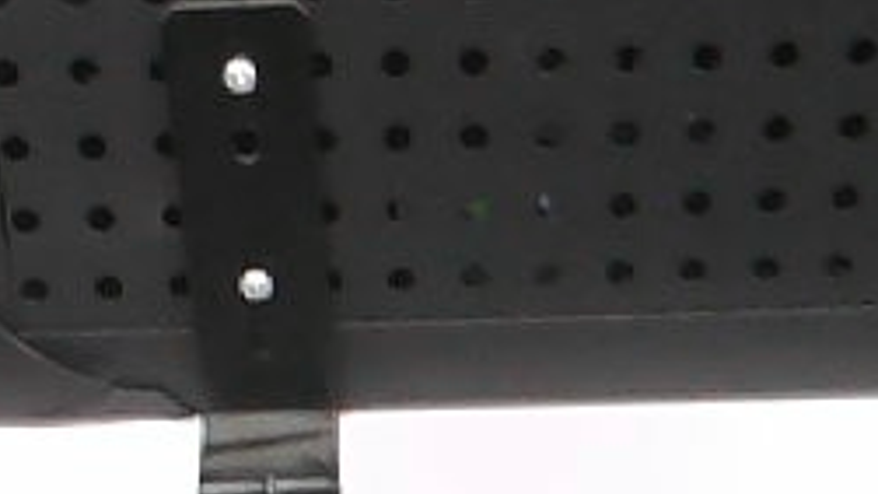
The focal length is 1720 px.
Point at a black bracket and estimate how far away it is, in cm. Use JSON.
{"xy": [236, 61], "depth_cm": 35.2}
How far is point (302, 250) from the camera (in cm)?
37.2
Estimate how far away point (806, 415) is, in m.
0.393
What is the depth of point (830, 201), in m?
0.372
